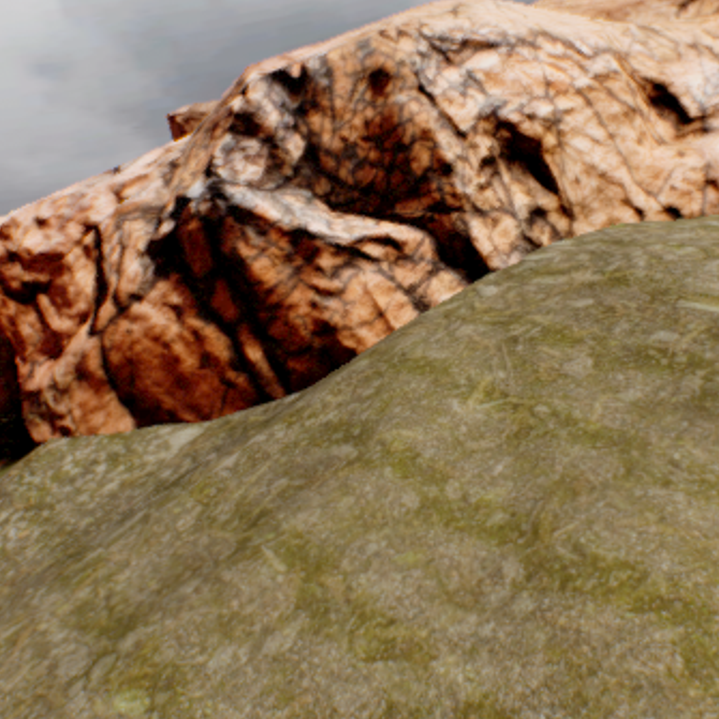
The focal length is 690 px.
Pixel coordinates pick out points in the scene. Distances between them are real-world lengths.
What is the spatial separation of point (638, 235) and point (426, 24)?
41.4ft

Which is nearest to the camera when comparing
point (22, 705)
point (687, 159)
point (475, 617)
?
point (475, 617)

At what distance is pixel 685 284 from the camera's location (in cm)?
1875

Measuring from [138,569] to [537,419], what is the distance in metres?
10.0

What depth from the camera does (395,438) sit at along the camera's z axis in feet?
56.3

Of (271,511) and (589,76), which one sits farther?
(589,76)

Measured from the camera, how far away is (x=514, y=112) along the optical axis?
85.0 feet

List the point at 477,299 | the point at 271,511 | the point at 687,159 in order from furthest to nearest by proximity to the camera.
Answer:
the point at 687,159, the point at 477,299, the point at 271,511

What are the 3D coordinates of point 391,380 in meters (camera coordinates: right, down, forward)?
(1.00, 0.54, 20.10)

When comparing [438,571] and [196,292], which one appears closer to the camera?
[438,571]

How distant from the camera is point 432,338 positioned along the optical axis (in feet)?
70.9

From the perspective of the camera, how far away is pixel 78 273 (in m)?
32.6

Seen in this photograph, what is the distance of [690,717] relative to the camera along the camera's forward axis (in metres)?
8.64

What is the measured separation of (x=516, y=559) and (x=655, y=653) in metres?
3.15

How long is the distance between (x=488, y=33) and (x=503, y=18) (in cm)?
146

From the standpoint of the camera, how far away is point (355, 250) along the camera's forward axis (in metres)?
25.6

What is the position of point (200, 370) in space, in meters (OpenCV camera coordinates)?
(-6.17, 0.25, 28.63)

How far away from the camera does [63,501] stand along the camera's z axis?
1080 inches

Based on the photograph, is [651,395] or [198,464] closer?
[651,395]

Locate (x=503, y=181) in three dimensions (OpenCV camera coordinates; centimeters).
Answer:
(561, -696, 2561)

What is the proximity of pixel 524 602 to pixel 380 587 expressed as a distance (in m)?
2.76

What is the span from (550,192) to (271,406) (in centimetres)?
1375

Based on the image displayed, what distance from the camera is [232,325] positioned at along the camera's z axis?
91.5 ft
